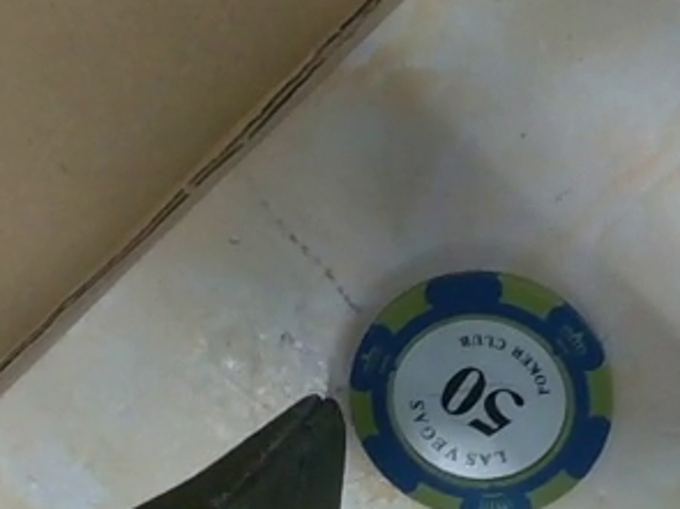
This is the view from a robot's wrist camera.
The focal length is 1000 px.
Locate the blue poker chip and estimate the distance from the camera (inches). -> (x=482, y=392), 5.9 in
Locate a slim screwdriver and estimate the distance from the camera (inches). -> The camera can't see the slim screwdriver from here.
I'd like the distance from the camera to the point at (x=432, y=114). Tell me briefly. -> Roughly 5.5 in from the viewpoint.
